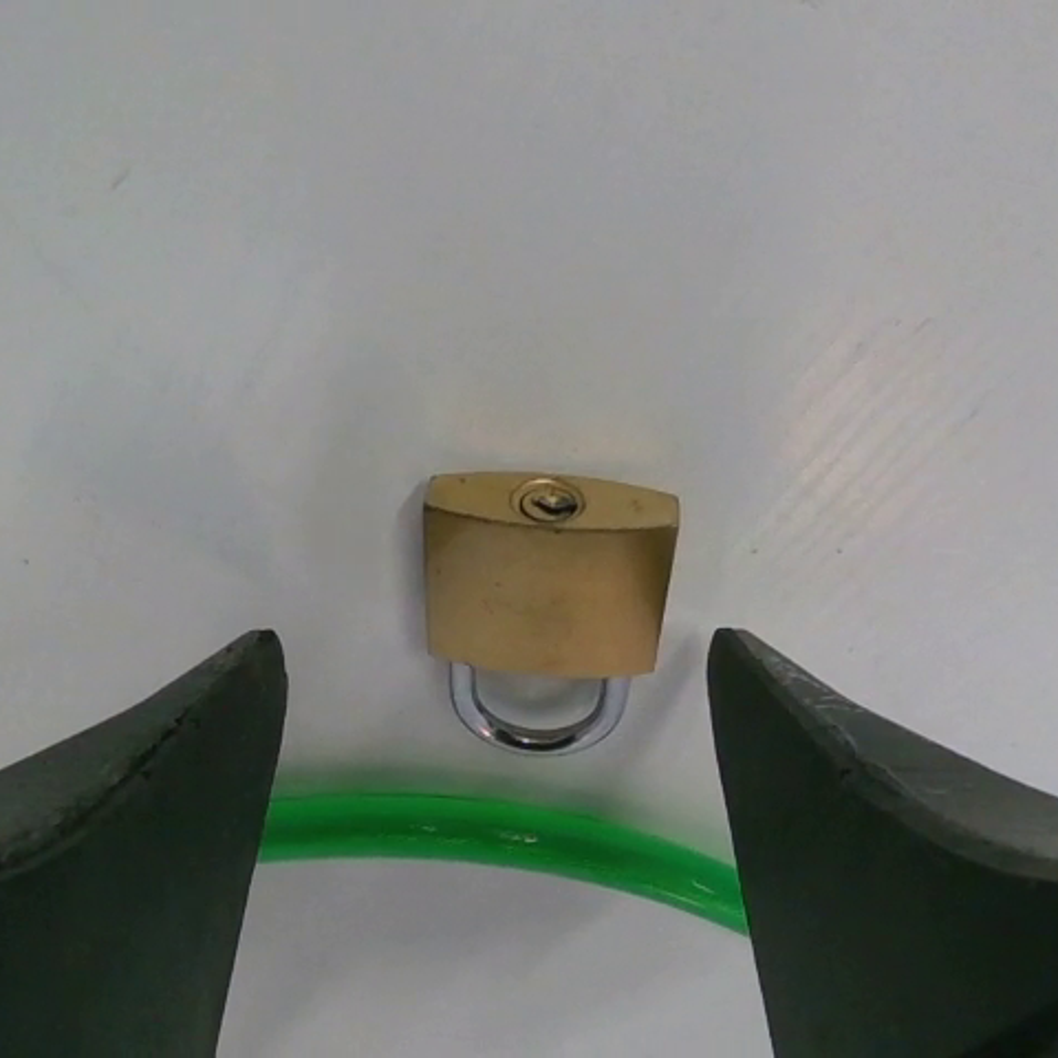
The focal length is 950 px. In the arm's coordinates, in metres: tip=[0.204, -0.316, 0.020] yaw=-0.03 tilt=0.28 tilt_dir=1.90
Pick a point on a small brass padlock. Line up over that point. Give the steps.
Small brass padlock: at (547, 541)
Where the gripper would land: (495, 643)
Error right in the image ≈ 0.007 m
Error up in the image ≈ 0.021 m
Image right, in the arm's axes = (cos(yaw), sin(yaw)) = (cos(-0.03), sin(-0.03)) = (1.000, -0.030)
Image up, in the arm's axes = (-sin(yaw), cos(yaw)) = (0.030, 1.000)
Move = error right × image right + error up × image up = 0.007 × (1.000, -0.030) + 0.021 × (0.030, 1.000) = (0.008, 0.021) m
Target = tip + move = (0.204, -0.316) + (0.008, 0.021) = (0.212, -0.295) m
Length of the move = √(0.008² + 0.021²) = 0.022 m
Lined up before moving (within 0.02 m)? 0.022 ≥ 0.02, so no
